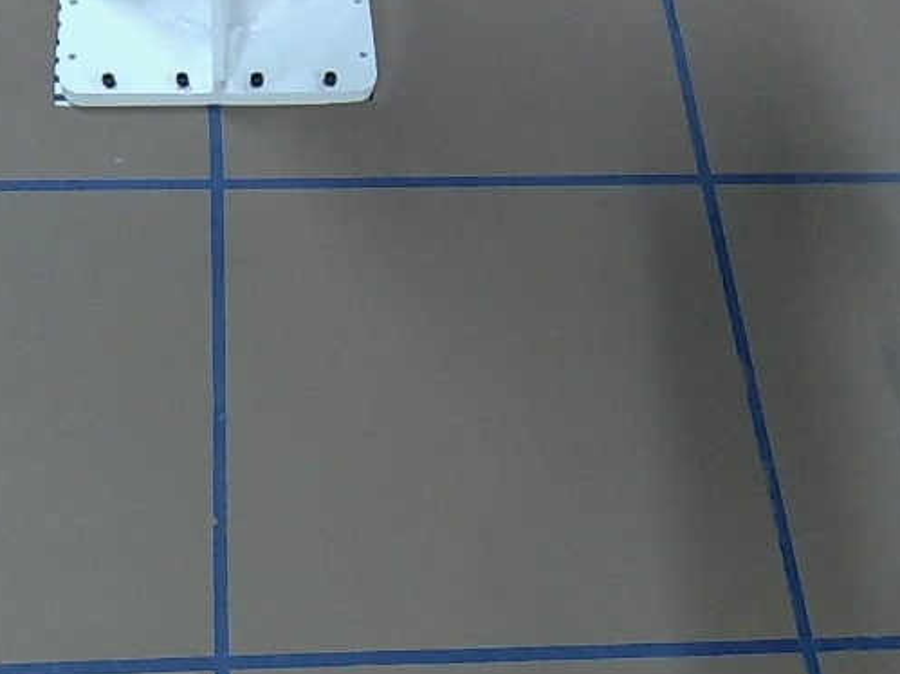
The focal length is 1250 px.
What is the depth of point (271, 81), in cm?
102.1
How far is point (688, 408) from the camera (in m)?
0.93
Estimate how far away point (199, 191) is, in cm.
99.1
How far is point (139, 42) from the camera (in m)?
1.03
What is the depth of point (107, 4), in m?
1.06
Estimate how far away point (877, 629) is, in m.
0.87
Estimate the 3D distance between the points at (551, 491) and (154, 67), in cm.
48.1
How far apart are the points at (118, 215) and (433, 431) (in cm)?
30.4
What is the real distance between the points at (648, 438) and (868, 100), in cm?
40.3
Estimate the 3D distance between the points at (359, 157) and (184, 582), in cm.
39.4
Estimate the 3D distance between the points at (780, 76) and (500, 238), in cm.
31.0
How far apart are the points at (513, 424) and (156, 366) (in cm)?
26.8
